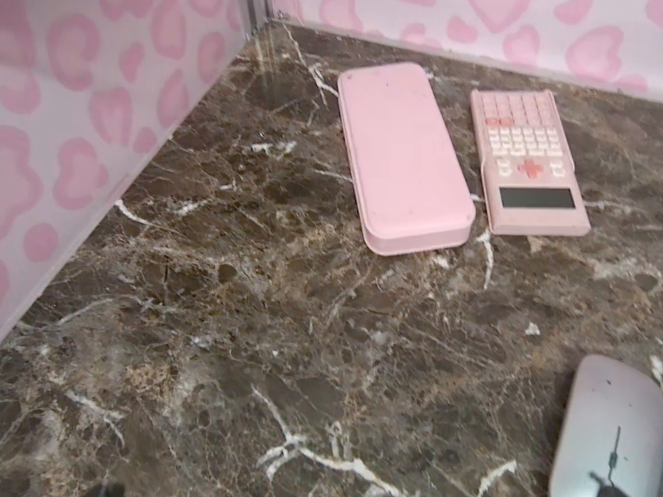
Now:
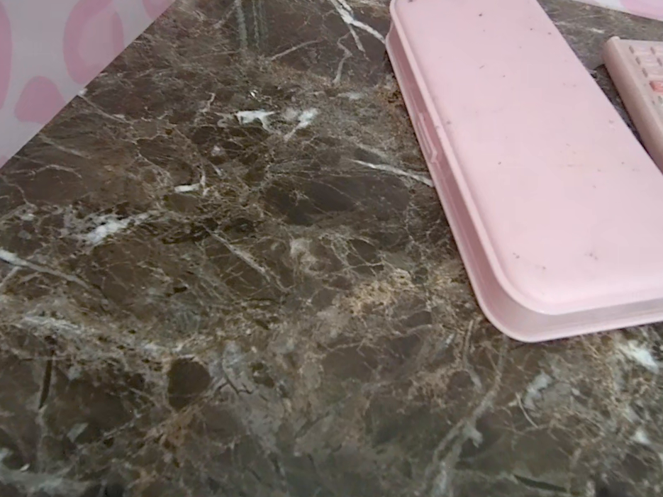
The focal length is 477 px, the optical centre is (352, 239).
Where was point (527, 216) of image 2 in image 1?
[384, 195]
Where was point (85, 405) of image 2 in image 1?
[183, 281]
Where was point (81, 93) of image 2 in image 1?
[170, 138]
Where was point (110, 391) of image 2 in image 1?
[193, 276]
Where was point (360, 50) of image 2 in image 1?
[324, 104]
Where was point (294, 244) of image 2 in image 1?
[278, 213]
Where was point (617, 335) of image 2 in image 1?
[433, 253]
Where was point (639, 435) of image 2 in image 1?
[430, 295]
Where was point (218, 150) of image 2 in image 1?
[241, 167]
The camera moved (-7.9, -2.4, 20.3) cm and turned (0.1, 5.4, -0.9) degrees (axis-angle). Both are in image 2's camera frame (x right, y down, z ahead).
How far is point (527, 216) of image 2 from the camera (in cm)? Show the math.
In image 1: (384, 195)
Lens distortion: small
Corrected for the turn = (384, 195) rotated by (-0.1, -5.4, 0.9) degrees = (340, 196)
Parallax in x = 340 − 527 = -187 px
Pixels from centre = 340 − 352 = -12 px
Depth = (focal length × move right − pixels from centre × move ahead) ÷ parallax = (477 × (-7.9) − (-12) × 20.3) ÷ (-187) = (-3768.3 − (-243.6)) ÷ (-187) = -3524.7 ÷ (-187) = 18.8 cm
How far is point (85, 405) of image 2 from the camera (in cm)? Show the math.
In image 1: (183, 281)
Lens distortion: small, but non-square pixels can throw off triangulation
Depth ≈ 16.7 cm
